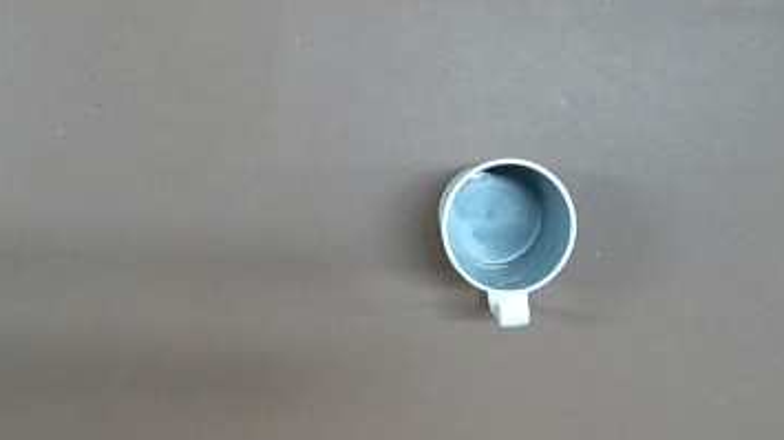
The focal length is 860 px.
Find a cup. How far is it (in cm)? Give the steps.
Location: (509, 222)
Endpoints: (465, 171), (551, 278)
Size in pixels = √((551 − 465)² + (278 − 171)²) = 137 px
Physical size ≈ 10.1 cm
Depth = focal length × physical size / size in pixels = 860 × 10.1 / 137 = 63.4 cm
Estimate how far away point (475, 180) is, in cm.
62.4
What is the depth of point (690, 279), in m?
0.62
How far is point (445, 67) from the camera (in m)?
0.62
